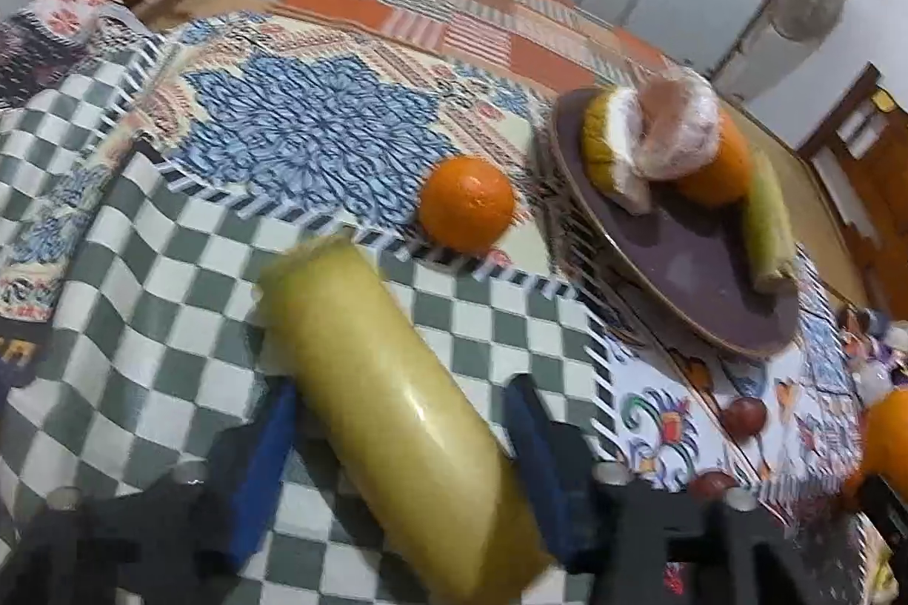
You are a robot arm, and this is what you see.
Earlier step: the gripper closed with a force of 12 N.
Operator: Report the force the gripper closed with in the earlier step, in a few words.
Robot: 12 N
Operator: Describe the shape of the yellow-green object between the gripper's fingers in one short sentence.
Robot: It is long and roughly cylindrical.
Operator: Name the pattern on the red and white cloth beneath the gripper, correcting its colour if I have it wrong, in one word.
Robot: Green
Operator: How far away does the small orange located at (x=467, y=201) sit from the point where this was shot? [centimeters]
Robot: 15.8
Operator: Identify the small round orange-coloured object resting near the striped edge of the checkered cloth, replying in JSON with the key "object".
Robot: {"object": "orange"}
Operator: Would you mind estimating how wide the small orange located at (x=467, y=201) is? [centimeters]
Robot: 3.5
